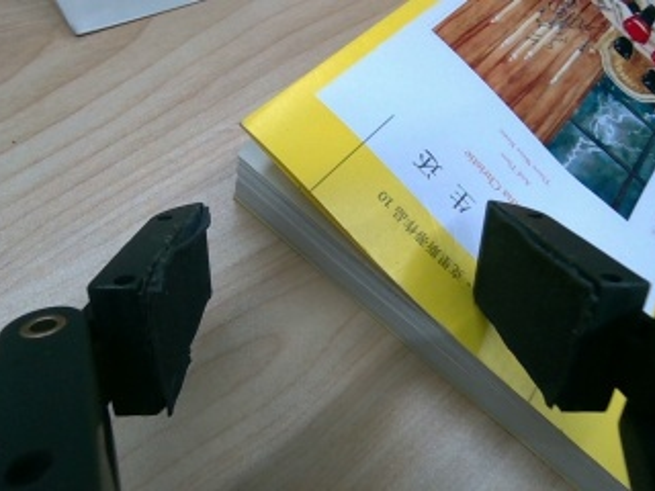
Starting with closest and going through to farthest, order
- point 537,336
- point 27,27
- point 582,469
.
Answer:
point 537,336
point 582,469
point 27,27

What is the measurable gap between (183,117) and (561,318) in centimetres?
12.0

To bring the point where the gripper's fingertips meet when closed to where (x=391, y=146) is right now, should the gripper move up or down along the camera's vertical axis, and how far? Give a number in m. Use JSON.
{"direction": "up", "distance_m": 0.019}

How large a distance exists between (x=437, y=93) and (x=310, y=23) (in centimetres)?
7.9

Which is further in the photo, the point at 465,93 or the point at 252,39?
the point at 252,39

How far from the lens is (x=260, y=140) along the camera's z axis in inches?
3.72

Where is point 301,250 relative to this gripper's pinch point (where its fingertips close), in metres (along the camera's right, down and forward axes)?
(-0.008, 0.006, 0.017)

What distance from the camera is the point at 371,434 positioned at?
0.11 meters

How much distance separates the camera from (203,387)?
10.6 cm

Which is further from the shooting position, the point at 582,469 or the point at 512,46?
the point at 512,46

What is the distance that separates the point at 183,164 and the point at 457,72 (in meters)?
0.08

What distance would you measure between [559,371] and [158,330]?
6.3 cm

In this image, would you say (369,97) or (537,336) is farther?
(369,97)

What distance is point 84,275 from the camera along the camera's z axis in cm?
11.2

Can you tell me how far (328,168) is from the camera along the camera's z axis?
9.8 cm

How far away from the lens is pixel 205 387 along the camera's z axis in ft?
0.35

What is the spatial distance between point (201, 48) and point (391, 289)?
4.42 inches

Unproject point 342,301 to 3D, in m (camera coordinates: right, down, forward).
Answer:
(0.004, 0.015, 0.122)

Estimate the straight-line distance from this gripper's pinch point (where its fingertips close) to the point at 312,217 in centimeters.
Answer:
0.6

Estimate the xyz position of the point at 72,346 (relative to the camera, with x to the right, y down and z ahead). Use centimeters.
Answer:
(-3.4, 1.4, 5.8)

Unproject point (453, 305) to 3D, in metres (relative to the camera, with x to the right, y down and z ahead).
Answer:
(0.027, 0.013, 0.096)

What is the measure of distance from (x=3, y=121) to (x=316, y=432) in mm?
125

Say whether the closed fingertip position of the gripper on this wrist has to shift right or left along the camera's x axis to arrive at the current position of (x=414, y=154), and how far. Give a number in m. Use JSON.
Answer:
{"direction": "right", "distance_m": 0.020}

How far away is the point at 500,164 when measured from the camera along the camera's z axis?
0.390 ft

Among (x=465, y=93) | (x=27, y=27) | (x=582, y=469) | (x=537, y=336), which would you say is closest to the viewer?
(x=537, y=336)

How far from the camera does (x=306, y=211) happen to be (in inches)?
4.31

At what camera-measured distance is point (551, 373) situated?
0.07 m
